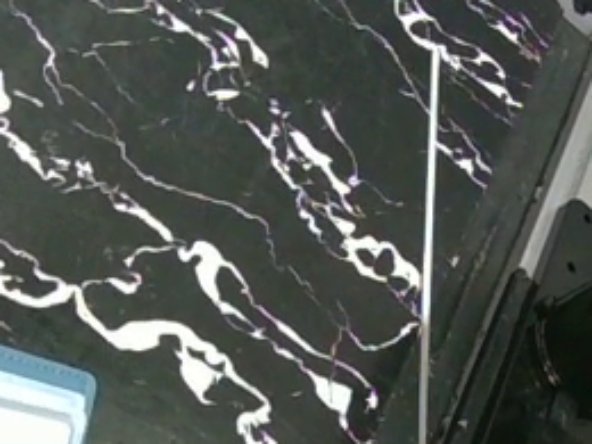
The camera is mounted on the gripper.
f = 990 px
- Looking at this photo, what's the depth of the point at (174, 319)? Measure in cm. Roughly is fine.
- The image puts the point at (174, 319) at a depth of 40 cm.
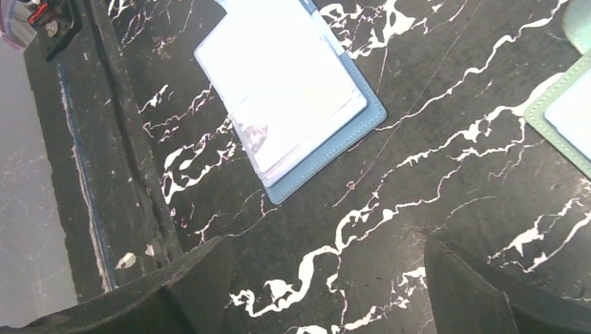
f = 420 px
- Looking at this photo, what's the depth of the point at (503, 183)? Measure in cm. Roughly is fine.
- The image puts the point at (503, 183) at a depth of 22 cm.
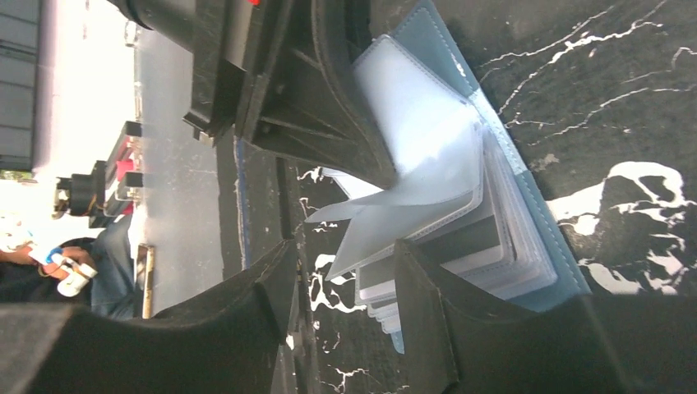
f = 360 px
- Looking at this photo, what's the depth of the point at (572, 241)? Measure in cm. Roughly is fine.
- The image puts the point at (572, 241) at a depth of 14 cm.
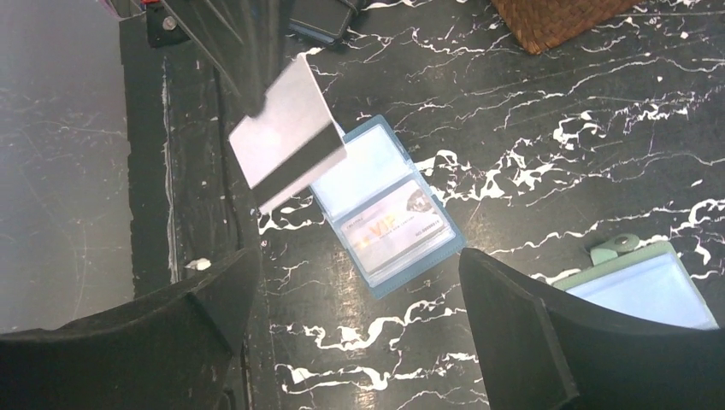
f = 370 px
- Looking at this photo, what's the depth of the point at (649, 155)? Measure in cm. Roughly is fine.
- The image puts the point at (649, 155) at a depth of 33 cm.
